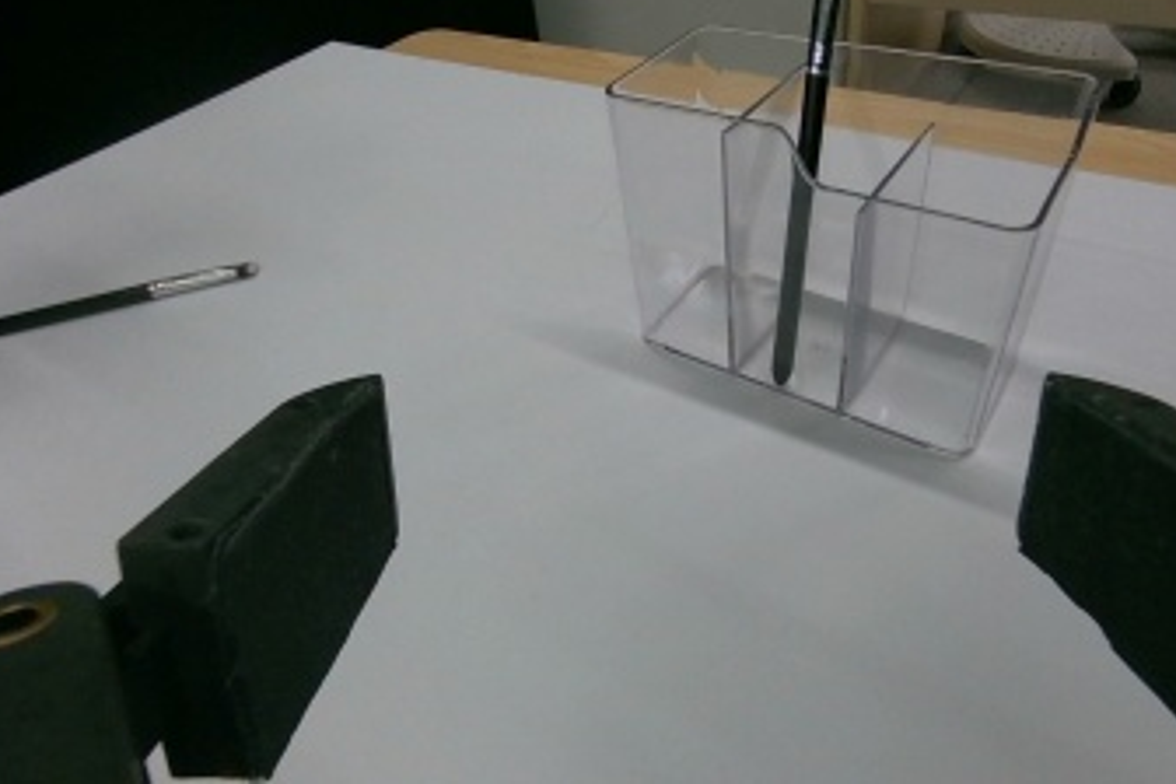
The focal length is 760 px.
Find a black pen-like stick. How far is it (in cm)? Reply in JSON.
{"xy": [796, 253], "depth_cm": 22.3}
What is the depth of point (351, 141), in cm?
47.0
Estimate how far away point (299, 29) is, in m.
1.36
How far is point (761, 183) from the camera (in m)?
0.22
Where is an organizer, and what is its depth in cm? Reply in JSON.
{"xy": [936, 187], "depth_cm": 24.9}
